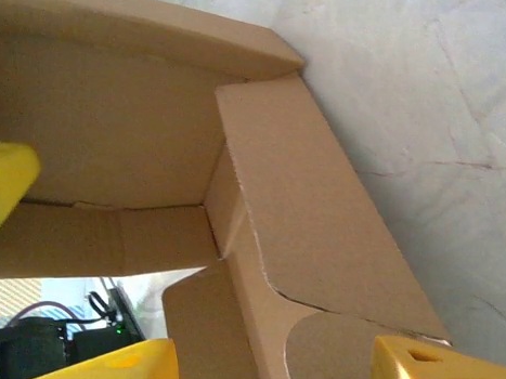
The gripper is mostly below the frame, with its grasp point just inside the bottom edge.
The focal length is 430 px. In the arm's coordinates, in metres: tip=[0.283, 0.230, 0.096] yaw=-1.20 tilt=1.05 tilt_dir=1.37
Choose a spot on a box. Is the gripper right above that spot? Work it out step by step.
Box: at (176, 128)
Spot straight below the gripper: (351, 341)
Error right in the picture ≈ -0.168 m
Error up in the picture ≈ 0.086 m
Picture right, in the arm's axes = (cos(yaw), sin(yaw)) = (cos(-1.20), sin(-1.20)) = (0.362, -0.932)
Picture up, in the arm's axes = (-sin(yaw), cos(yaw)) = (0.932, 0.362)
Move = error right × picture right + error up × picture up = -0.168 × (0.362, -0.932) + 0.086 × (0.932, 0.362) = (0.019, 0.188) m
Target = tip + move = (0.283, 0.230) + (0.019, 0.188) = (0.302, 0.418) m
Length of the move = √(0.019² + 0.188²) = 0.189 m
Lined up (within 0.02 m)? 0.189 ≥ 0.02, so no
